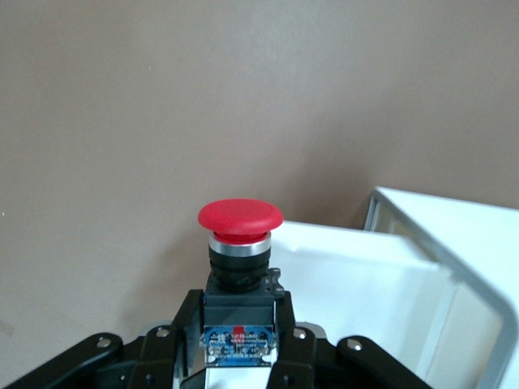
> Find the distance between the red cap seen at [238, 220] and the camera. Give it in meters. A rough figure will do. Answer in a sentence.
The red cap seen at [238, 220] is at a depth of 0.14 m.
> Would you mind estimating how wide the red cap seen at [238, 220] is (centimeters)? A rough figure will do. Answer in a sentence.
A grasp on the red cap seen at [238, 220] requires a jaw opening of about 4 cm.
